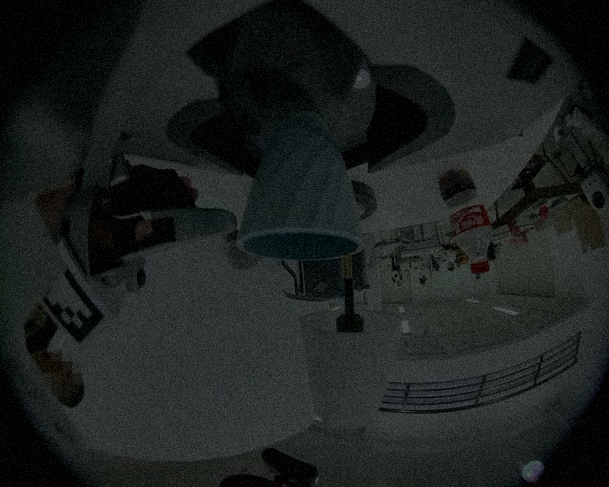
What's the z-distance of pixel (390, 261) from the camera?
5.96 m
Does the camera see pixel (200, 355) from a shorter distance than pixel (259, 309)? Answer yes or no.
yes
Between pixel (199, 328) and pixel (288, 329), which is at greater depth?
pixel (288, 329)
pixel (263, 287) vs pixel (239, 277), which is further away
pixel (263, 287)
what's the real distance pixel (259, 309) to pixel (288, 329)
0.57 m
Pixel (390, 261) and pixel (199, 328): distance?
6.99 m
